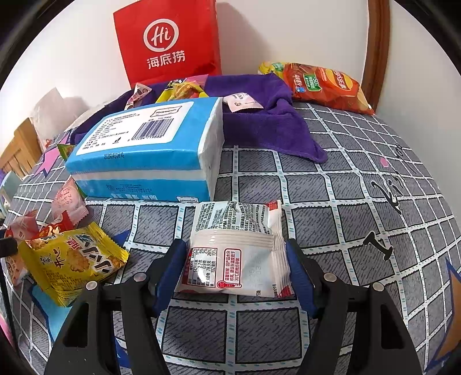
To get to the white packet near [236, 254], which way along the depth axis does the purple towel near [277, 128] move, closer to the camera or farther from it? closer
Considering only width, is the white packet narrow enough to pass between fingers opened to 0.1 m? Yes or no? yes
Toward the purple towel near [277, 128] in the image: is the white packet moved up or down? up
